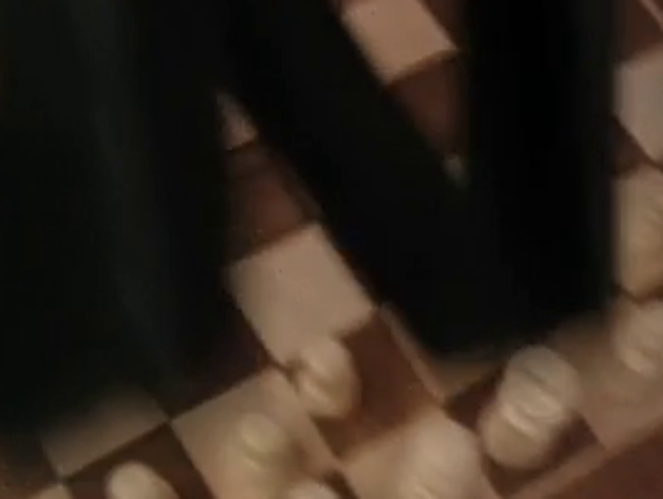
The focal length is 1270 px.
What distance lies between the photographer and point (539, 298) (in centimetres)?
9.8

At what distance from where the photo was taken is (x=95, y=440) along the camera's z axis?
1.040 feet

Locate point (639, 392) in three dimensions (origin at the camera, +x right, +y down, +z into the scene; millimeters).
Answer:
(81, 38, 326)

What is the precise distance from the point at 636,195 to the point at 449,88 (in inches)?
2.42

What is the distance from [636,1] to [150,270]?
345 millimetres

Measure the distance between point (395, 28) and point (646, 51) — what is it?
7.6cm

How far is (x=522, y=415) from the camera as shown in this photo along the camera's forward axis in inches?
11.11

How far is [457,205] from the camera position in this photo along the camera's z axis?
0.334ft

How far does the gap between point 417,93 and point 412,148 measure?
10.18 inches

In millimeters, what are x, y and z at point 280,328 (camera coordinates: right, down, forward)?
(-13, 20, 331)

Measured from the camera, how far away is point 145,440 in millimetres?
317

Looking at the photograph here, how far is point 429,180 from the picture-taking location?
10.3cm

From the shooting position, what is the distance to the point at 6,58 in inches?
2.35

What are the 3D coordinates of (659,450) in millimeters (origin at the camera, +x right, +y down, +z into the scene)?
(85, 52, 321)

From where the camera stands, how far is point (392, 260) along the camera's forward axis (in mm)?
105

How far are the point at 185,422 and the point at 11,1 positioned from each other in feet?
0.878

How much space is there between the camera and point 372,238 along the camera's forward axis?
0.106m
